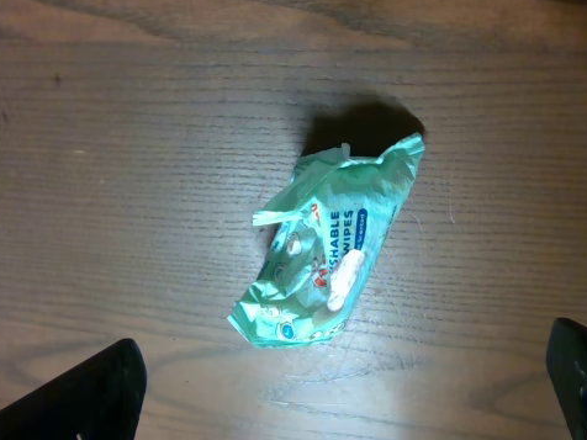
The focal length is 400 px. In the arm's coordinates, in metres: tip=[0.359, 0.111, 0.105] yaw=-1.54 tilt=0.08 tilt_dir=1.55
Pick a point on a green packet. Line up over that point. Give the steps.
Green packet: pixel (338, 205)
Where the gripper would land: (348, 231)
Error right in the image ≈ -0.005 m
Error up in the image ≈ 0.011 m
Image right, in the arm's axes = (cos(yaw), sin(yaw)) = (cos(-1.54), sin(-1.54)) = (0.031, -1.000)
Image up, in the arm's axes = (-sin(yaw), cos(yaw)) = (1.000, 0.031)
Move = error right × image right + error up × image up = -0.005 × (0.031, -1.000) + 0.011 × (1.000, 0.031) = (0.011, 0.005) m
New position = tip + move = (0.359, 0.111) + (0.011, 0.005) = (0.370, 0.116) m
Distance to move = √(0.011² + 0.005²) = 0.012 m
Lined up before the move (within 0.02 m)? 0.012 < 0.02, so yes
